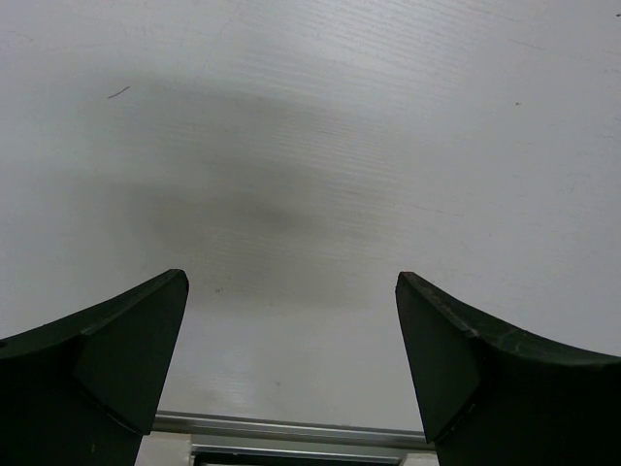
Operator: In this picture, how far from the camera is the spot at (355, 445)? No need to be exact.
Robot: Estimated at 36 centimeters.
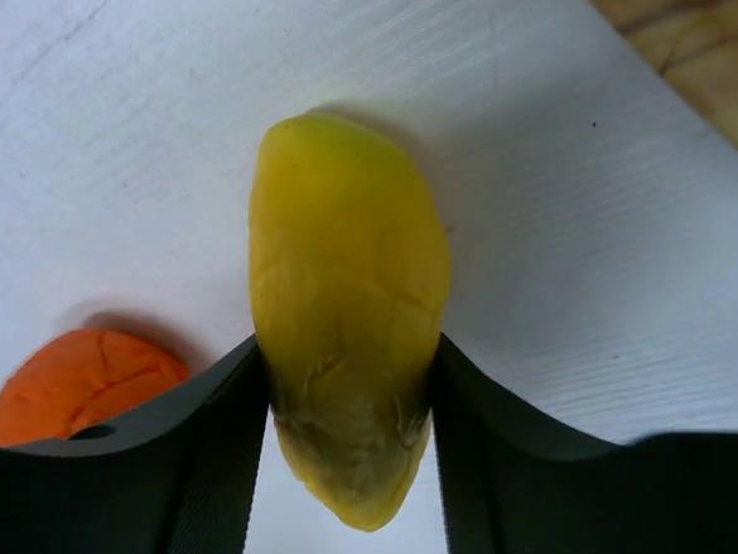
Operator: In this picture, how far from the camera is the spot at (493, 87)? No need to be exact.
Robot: Estimated at 10 centimeters.
